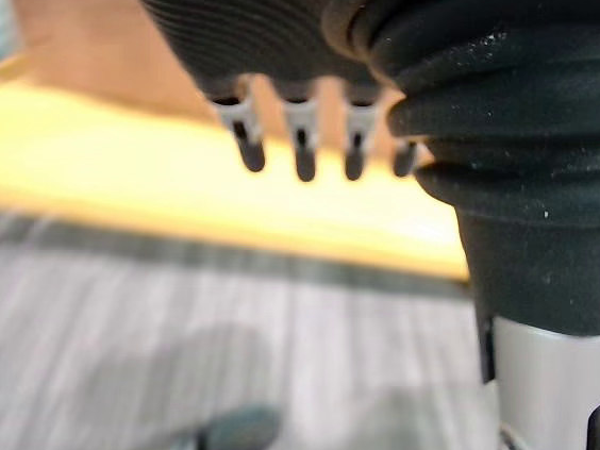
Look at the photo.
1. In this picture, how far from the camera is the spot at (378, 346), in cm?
About 56.8 centimeters.
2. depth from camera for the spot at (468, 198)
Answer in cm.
About 6.0 centimeters.
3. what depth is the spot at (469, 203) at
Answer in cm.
About 6.0 centimeters.
